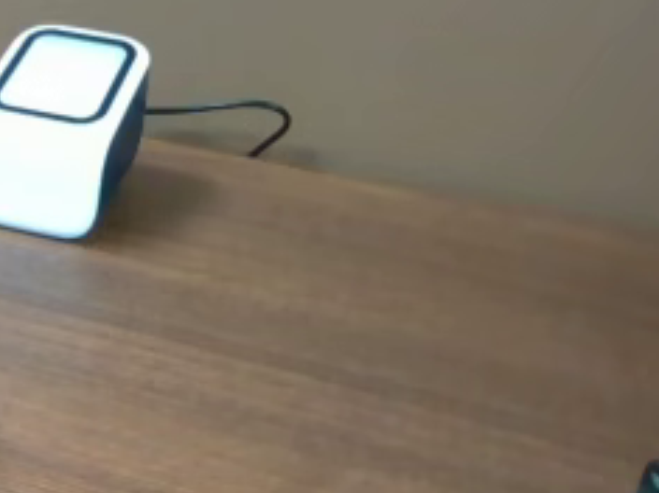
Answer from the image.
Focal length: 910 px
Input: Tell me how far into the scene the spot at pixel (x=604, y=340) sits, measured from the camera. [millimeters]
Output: About 513 millimeters from the camera.
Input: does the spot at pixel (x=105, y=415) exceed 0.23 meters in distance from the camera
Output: yes
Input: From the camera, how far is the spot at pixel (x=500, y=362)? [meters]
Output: 0.476 meters.
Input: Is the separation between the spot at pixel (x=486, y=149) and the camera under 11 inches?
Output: no
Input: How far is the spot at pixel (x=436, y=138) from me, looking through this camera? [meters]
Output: The depth is 0.649 meters.
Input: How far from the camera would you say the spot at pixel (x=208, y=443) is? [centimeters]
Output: The depth is 38.3 centimeters.
